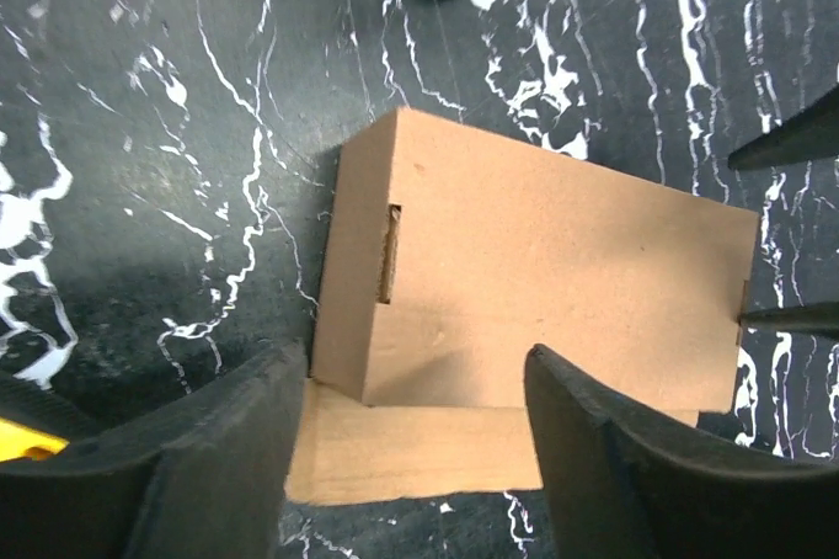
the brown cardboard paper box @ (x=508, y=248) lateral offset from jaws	Right: 3.1 cm.
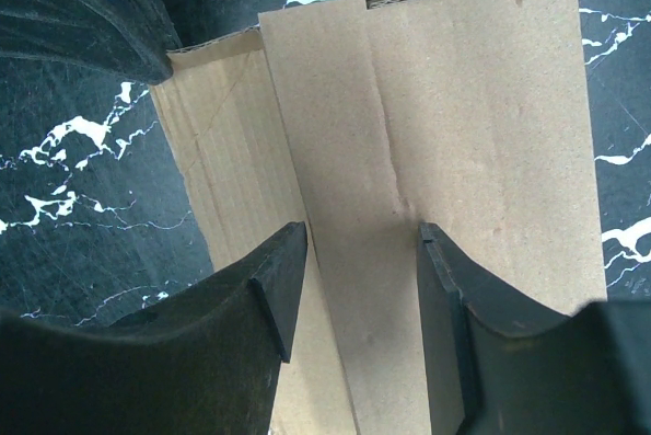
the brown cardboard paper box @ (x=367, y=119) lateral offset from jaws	Right: 0.3 cm.
